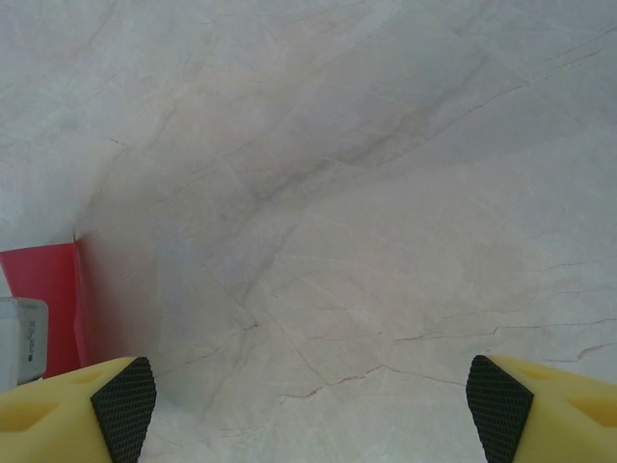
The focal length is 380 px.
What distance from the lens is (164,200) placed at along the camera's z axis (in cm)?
28.6

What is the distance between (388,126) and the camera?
215 mm

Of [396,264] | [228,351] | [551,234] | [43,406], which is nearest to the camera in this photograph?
[43,406]

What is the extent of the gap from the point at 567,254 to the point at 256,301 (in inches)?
6.72

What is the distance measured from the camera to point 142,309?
0.288 metres

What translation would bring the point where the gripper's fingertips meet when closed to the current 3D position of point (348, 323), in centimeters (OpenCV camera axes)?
(2.4, 1.7, 12.3)

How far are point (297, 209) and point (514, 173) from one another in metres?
0.120

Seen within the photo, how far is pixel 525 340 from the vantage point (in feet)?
0.583

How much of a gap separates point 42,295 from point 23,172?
152 mm

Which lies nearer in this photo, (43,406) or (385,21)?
(43,406)

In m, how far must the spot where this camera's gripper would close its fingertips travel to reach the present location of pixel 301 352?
0.140

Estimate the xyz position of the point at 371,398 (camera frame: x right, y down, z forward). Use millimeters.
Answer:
(37, 91, 207)

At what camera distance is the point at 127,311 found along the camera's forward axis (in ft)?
0.965

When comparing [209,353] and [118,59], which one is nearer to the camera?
[209,353]

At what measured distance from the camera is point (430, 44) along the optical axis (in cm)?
20.8

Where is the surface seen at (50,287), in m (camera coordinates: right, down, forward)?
(-0.203, 0.044, 0.301)

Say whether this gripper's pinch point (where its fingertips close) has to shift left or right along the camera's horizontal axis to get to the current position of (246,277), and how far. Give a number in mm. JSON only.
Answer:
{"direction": "left", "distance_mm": 39}

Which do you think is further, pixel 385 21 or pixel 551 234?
pixel 385 21

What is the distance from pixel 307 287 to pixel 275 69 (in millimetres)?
145

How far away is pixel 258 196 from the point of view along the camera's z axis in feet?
0.817

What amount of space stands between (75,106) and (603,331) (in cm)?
41.5

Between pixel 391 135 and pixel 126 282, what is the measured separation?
227 millimetres

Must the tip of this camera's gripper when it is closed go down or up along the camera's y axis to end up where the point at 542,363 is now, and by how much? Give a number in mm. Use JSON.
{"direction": "down", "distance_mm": 25}

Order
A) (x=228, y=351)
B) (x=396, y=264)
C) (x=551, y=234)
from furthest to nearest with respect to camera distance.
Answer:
(x=228, y=351) > (x=396, y=264) > (x=551, y=234)

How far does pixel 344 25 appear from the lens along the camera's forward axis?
0.760 feet

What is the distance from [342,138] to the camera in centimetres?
22.6

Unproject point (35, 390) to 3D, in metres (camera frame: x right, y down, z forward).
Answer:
(-0.052, 0.031, 0.073)
